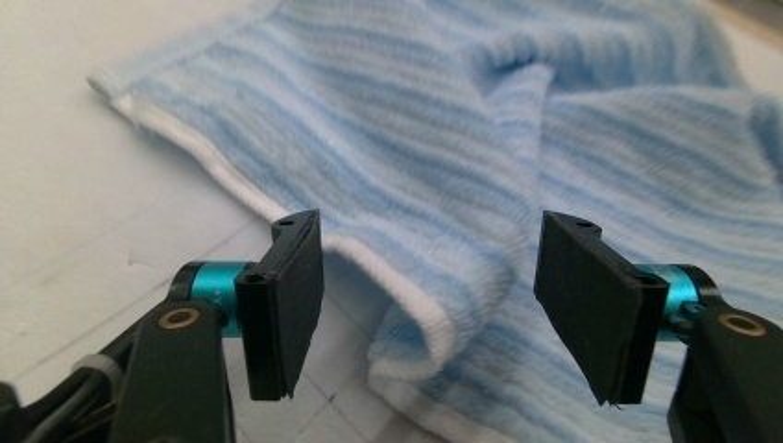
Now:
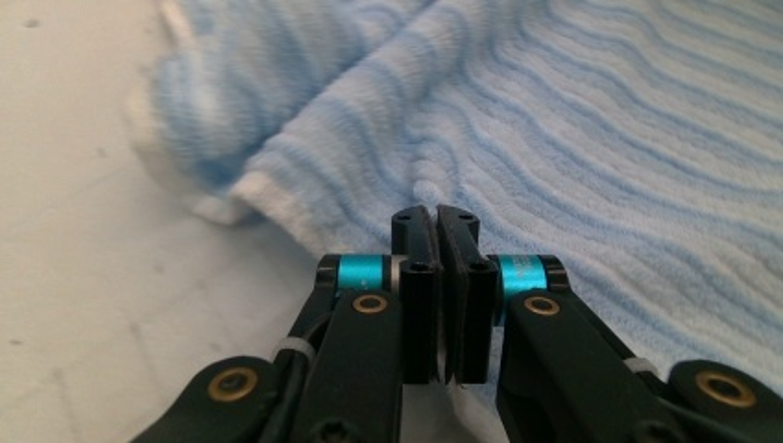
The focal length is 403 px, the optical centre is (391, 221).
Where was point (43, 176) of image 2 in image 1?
out of view
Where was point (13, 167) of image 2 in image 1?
out of view
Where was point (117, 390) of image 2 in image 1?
out of view
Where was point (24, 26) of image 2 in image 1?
out of view
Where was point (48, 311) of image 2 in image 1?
out of view
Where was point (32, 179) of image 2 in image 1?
out of view
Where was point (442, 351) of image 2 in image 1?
on the gripper
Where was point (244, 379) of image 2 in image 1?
on the gripper
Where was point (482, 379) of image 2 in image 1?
on the gripper
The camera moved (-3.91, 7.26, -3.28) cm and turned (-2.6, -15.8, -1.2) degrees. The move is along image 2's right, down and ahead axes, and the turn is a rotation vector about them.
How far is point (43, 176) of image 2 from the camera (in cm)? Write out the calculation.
Match in image 1: out of view, so can't triangulate
Depth by eye ~ 13.8 cm
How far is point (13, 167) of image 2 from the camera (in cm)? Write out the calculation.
Match in image 1: out of view, so can't triangulate
Depth by eye ~ 14.1 cm
